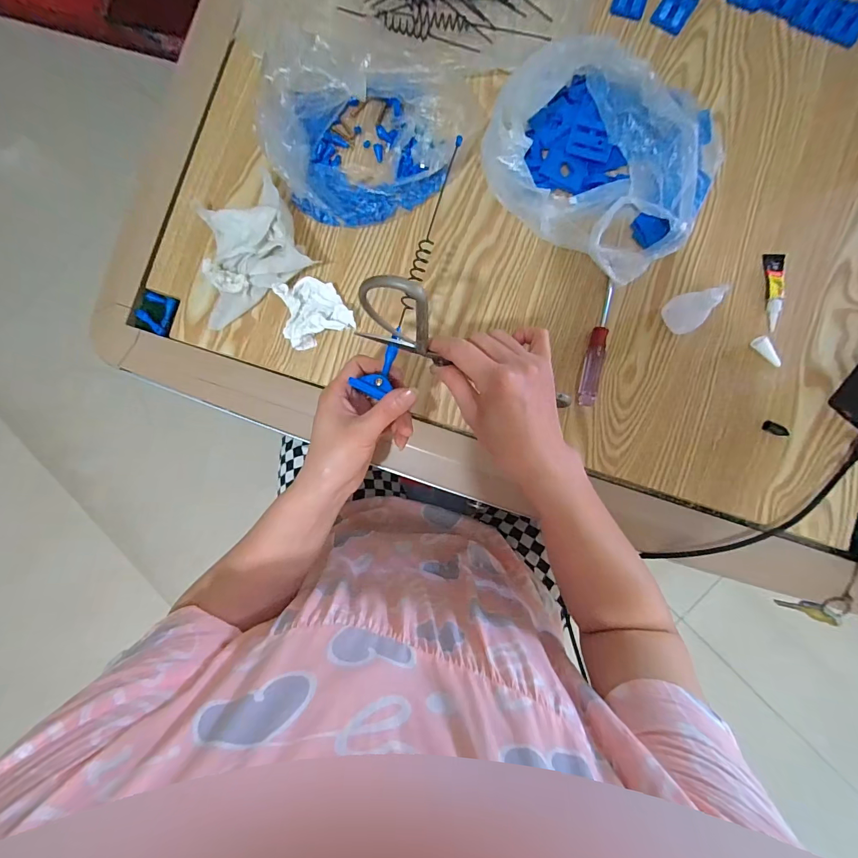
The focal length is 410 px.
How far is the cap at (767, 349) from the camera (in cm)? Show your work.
Edges: (751, 341), (780, 365)
Actual size ≈ 3.8 cm
Size in pixels = √((780 − 751)² + (365 − 341)²) = 38 px
Depth = focal length × actual size / size in pixels = 410 × 3.8 / 38 = 41.0 cm
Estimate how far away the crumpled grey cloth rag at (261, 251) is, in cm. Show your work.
Edges: (209, 317), (312, 262)
Actual size ≈ 11.9 cm
Size in pixels = √((312 − 209)² + (317 − 262)²) = 117 px
Depth = focal length × actual size / size in pixels = 410 × 11.9 / 117 = 41.7 cm
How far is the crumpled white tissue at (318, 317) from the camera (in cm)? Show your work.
Edges: (282, 333), (352, 310)
Actual size ≈ 7.5 cm
Size in pixels = √((352 − 282)² + (333 − 310)²) = 74 px
Depth = focal length × actual size / size in pixels = 410 × 7.5 / 74 = 41.6 cm
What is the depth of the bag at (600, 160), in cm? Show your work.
Edges: (502, 87), (694, 226)
Actual size ≈ 22.4 cm
Size in pixels = √((694 − 502)² + (226 − 87)²) = 237 px
Depth = focal length × actual size / size in pixels = 410 × 22.4 / 237 = 38.8 cm
